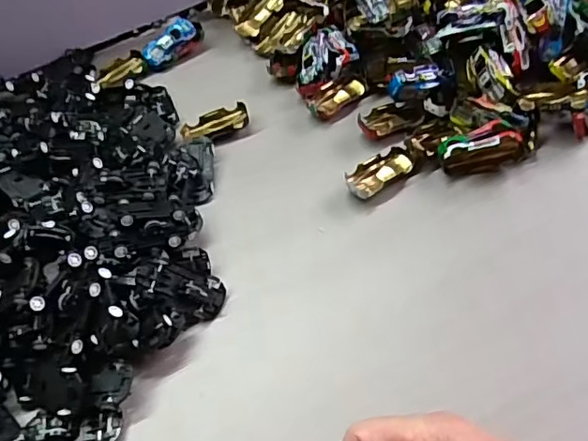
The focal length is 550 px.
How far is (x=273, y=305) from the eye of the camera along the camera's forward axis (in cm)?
40.8

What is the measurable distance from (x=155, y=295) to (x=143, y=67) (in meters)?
0.29

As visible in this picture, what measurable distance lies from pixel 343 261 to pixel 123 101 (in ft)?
0.91

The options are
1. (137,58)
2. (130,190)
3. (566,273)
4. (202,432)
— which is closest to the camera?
(202,432)

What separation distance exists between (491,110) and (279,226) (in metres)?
0.20

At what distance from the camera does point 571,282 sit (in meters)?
0.39

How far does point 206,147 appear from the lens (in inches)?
19.29

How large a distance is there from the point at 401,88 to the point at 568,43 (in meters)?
0.16

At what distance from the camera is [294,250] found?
43.5 cm

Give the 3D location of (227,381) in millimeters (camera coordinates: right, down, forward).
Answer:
(-45, 109, 375)

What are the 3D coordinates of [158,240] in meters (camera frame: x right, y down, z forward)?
(-0.100, 0.015, 0.414)

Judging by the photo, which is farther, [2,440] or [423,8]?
[423,8]

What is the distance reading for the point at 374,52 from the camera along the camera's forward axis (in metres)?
0.55

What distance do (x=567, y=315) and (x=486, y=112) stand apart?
0.17m

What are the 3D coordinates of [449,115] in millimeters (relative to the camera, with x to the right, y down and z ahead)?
(134, -90, 471)

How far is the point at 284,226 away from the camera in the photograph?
0.45 meters

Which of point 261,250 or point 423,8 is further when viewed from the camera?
point 423,8

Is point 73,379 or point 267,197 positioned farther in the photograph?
point 267,197

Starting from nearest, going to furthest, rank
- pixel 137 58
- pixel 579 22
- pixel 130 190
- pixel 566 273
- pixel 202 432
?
1. pixel 202 432
2. pixel 566 273
3. pixel 130 190
4. pixel 579 22
5. pixel 137 58

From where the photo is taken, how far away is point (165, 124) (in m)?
0.51

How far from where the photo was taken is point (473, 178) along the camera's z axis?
0.45m

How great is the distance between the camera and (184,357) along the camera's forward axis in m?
0.39

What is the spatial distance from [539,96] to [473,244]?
0.15 metres
